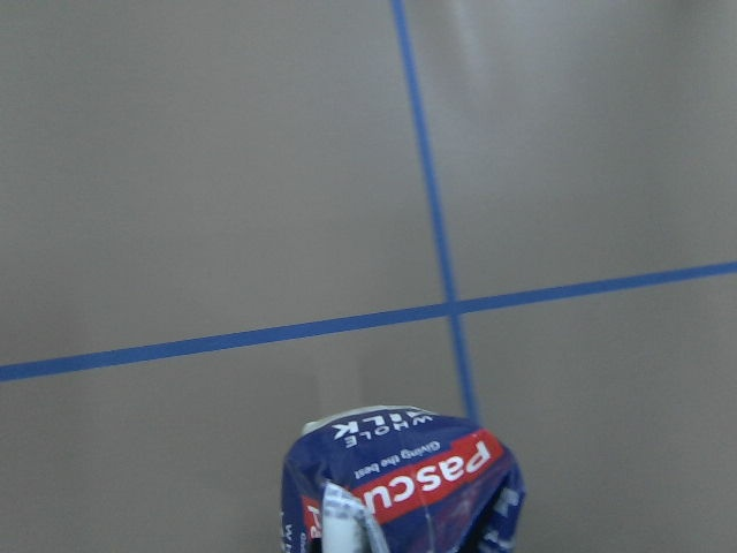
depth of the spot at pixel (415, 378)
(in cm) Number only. 40.1
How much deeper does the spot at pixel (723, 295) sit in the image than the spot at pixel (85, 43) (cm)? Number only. 7.1
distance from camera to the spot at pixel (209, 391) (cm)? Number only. 37.1
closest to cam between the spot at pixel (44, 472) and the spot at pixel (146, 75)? spot at pixel (44, 472)
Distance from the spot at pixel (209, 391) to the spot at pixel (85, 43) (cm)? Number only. 27.7
